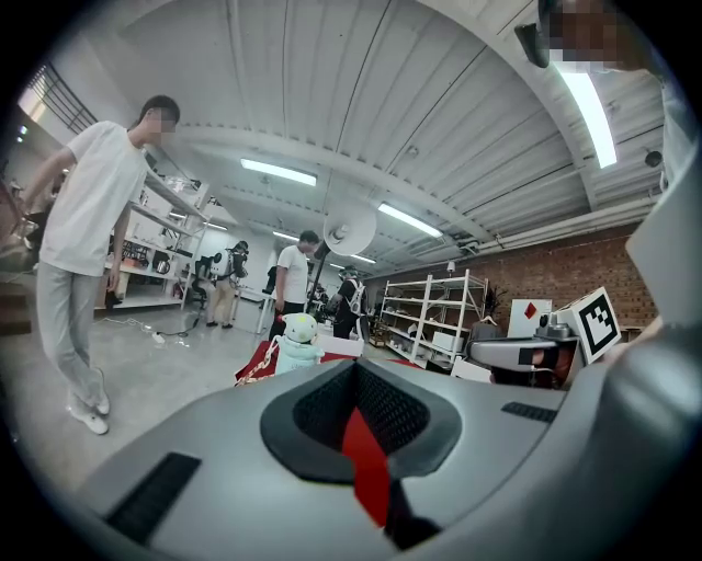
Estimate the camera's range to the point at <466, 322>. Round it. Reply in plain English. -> That's 9ft.
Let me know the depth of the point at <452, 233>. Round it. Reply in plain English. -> About 10ft.
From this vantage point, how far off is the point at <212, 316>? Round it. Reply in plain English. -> Roughly 8ft.
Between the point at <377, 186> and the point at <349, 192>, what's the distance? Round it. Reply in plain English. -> About 2ft.
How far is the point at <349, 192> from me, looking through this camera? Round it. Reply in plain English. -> Somewhere near 9ft.
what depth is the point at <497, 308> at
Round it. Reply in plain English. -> 7ft, roughly.
